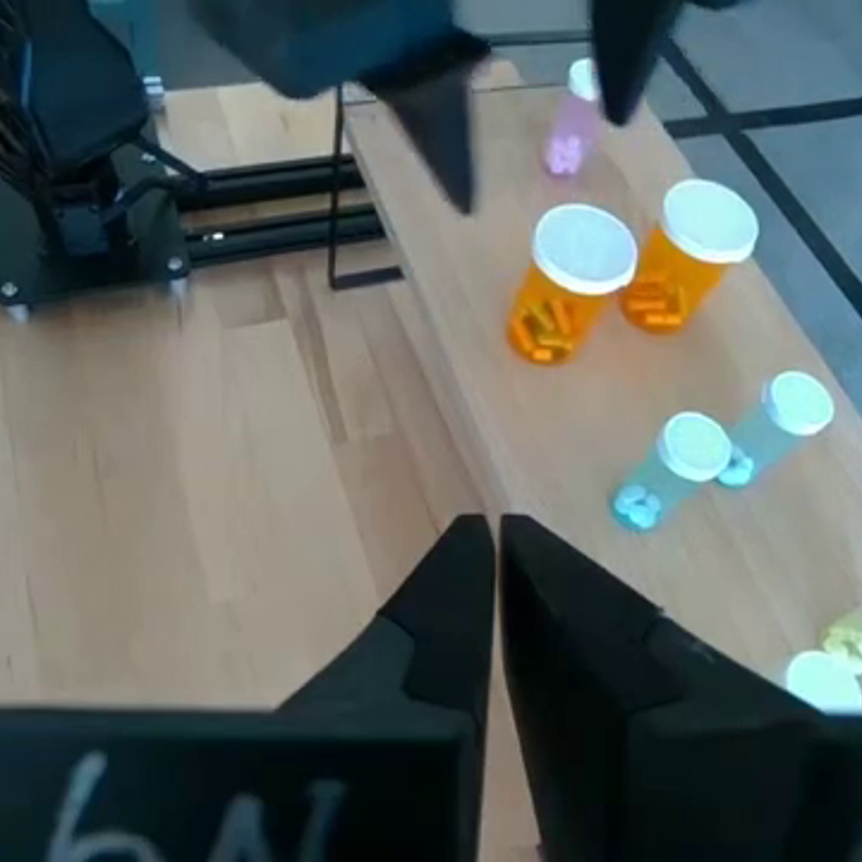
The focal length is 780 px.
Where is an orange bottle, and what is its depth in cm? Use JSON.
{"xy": [705, 235], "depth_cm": 35.1}
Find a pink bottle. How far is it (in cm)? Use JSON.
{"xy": [575, 128], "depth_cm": 43.1}
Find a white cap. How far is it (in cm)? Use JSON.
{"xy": [583, 240], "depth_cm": 33.9}
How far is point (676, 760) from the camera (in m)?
0.053
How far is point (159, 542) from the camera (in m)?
0.458
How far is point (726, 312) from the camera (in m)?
0.416
